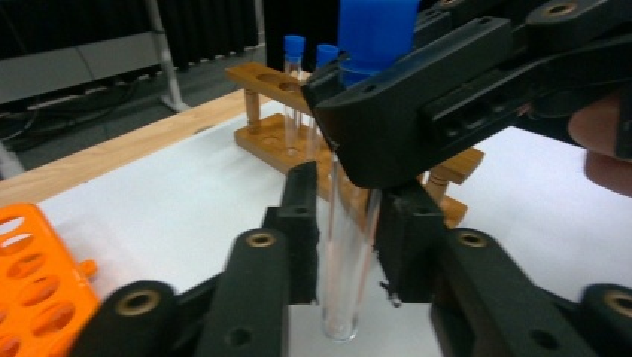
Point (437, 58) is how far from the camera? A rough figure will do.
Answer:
6 cm
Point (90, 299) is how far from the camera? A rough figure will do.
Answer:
16 cm
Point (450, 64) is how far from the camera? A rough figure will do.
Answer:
6 cm
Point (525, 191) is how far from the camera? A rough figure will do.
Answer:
32 cm
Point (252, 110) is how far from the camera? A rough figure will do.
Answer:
34 cm
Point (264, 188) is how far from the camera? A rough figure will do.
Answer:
31 cm
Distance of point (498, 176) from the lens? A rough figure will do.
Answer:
33 cm
